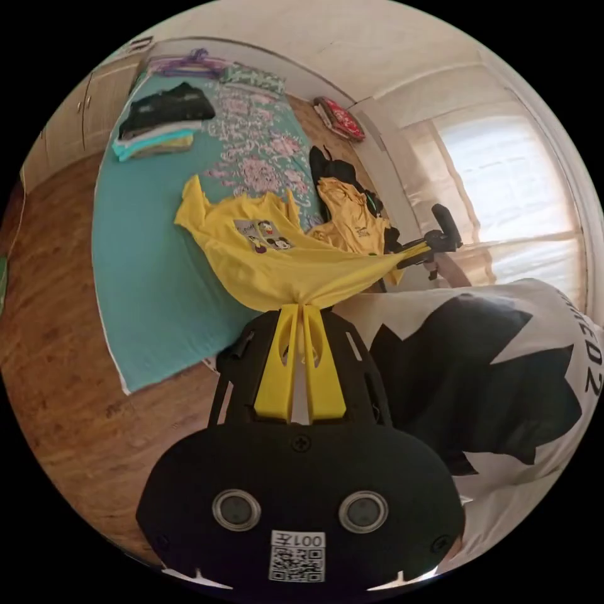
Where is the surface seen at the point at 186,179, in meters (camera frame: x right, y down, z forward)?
(-0.456, -0.489, 0.476)

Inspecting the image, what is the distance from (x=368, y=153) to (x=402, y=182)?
1.829ft

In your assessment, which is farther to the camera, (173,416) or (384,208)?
(384,208)

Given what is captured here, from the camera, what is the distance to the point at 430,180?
4.222 feet

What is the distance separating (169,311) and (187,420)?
818 millimetres

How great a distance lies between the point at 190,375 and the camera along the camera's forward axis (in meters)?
0.853

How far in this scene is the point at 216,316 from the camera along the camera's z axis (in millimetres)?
505

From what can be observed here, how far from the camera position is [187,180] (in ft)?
1.565

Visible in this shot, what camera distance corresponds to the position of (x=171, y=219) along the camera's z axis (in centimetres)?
44.2

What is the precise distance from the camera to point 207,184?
531 mm

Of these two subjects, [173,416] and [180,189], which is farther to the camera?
[173,416]

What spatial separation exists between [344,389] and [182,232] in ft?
2.103

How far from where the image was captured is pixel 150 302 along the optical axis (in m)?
0.377

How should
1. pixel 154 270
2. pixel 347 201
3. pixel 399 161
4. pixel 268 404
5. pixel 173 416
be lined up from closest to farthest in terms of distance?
pixel 268 404
pixel 154 270
pixel 173 416
pixel 347 201
pixel 399 161

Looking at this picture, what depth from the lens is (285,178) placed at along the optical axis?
0.792 metres

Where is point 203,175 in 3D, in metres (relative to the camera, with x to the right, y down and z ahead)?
(-0.411, -0.532, 0.521)

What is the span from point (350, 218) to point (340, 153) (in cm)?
98.5

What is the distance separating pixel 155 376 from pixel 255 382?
1.623 feet

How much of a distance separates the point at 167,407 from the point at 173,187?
3.590 ft

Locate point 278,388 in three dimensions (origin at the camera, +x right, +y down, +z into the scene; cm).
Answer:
(-1.2, 3.4, 7.0)

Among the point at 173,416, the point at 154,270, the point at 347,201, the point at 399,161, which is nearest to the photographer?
the point at 154,270

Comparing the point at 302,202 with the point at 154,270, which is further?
the point at 302,202

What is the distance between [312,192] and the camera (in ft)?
2.997
